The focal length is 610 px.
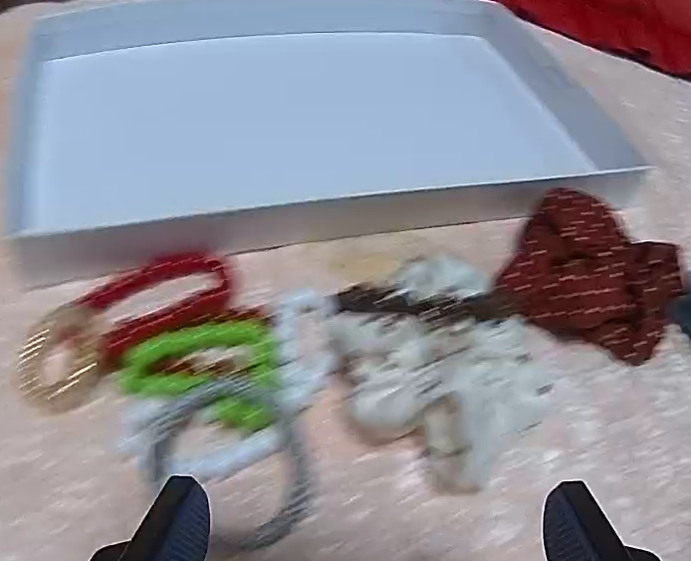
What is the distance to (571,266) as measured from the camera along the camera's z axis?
26.1cm

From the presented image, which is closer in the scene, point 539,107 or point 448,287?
point 448,287

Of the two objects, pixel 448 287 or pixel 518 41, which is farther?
pixel 518 41

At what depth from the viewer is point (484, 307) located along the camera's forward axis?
0.766ft

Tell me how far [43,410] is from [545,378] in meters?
0.198

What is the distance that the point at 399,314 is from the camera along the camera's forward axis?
221mm

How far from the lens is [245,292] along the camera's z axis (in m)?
0.261

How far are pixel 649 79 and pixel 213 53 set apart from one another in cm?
37.9

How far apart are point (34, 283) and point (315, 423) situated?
137 millimetres

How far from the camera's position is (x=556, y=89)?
0.395 metres

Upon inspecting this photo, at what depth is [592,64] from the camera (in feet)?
1.577

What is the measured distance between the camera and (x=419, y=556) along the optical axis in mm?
196

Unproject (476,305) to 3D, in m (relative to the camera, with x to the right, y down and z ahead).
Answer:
(0.050, 0.009, 0.232)

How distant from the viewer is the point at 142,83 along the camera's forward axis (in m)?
0.352

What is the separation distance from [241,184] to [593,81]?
0.320 metres

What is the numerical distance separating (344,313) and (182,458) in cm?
7.9

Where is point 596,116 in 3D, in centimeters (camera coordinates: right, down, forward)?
(16.0, -10.9, 36.4)

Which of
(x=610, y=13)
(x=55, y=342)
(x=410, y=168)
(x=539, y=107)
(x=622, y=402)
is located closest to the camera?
(x=55, y=342)

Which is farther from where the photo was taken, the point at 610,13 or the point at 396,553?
the point at 610,13

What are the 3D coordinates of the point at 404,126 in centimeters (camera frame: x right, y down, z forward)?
(3.4, -9.2, 35.7)

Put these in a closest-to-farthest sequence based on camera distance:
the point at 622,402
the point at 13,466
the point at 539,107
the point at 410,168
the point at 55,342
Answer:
the point at 13,466
the point at 55,342
the point at 622,402
the point at 410,168
the point at 539,107

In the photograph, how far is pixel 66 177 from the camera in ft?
0.954

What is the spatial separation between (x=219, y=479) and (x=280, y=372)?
4.5cm
